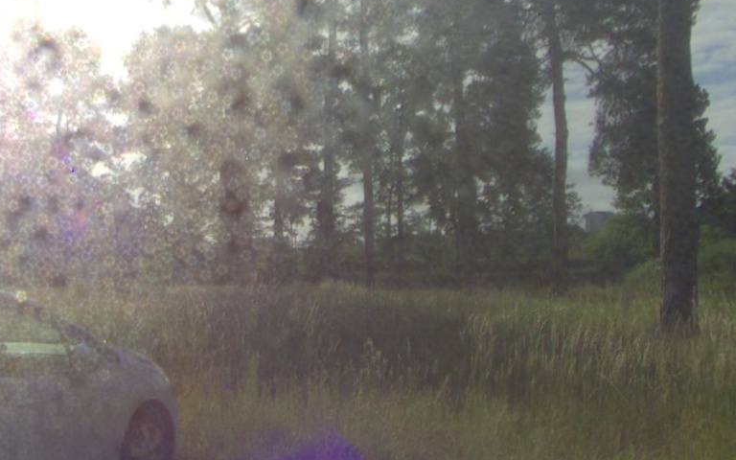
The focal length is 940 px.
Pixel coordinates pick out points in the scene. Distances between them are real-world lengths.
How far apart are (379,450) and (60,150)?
5256 centimetres

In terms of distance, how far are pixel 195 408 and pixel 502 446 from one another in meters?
2.51

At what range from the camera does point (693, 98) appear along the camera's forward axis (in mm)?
14657

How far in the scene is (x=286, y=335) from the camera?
33.3 feet

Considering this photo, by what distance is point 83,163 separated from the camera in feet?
179

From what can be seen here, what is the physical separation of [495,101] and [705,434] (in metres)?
44.8

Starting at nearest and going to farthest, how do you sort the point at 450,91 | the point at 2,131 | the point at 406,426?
the point at 406,426
the point at 450,91
the point at 2,131

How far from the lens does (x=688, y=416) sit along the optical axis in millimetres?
7532

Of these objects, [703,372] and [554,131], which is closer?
[703,372]

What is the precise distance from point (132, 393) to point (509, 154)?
49.6 metres

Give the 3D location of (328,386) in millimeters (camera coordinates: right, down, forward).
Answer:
(-369, 1377, 8667)

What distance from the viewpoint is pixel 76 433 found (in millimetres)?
5288

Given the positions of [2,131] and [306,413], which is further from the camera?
[2,131]

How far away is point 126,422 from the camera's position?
5811 mm

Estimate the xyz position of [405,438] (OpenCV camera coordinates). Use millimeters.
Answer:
(253, 1434, 6874)

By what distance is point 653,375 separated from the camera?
8255 mm

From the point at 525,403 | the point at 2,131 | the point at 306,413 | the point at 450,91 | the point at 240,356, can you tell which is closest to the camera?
the point at 306,413

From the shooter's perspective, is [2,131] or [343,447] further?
[2,131]

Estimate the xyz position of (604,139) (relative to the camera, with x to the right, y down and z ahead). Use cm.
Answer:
(995, -374, 4488)

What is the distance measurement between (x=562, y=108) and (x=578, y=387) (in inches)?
1542

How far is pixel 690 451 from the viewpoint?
6799mm

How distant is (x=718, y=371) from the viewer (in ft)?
23.9

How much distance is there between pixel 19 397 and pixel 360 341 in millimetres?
6593
